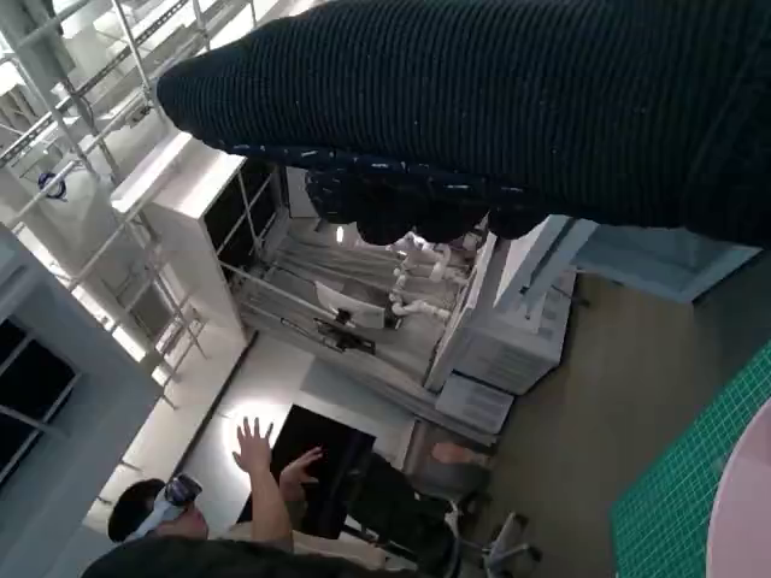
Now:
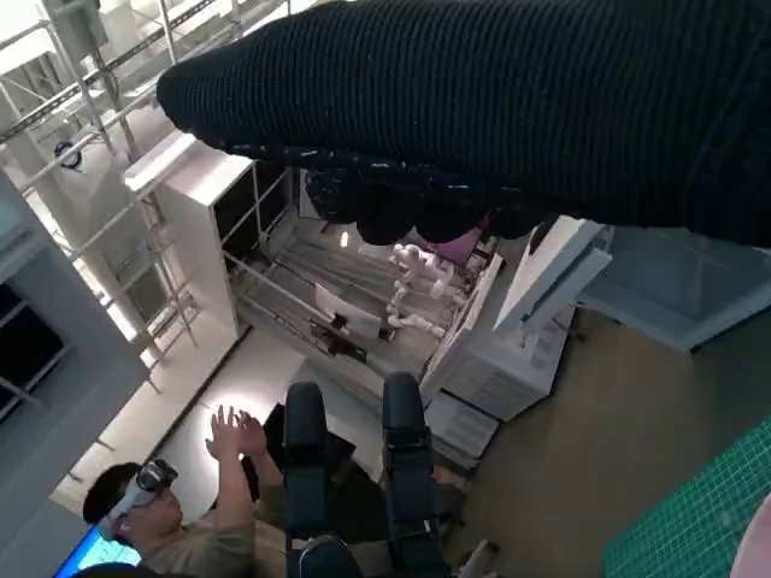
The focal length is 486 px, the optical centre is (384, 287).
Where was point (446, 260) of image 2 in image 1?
[441, 243]
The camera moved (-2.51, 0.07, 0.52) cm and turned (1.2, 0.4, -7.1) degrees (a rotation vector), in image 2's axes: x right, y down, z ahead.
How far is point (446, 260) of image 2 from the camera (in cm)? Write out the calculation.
Match in image 1: (441, 243)
Lens distortion: small
Without the rotation = (441, 243) rotated by (-1.2, -0.4, 7.1) degrees = (442, 260)
Disparity in x = 442 - 446 = -4 px, too small to triangulate
Estimated depth ≈ 429.9 cm
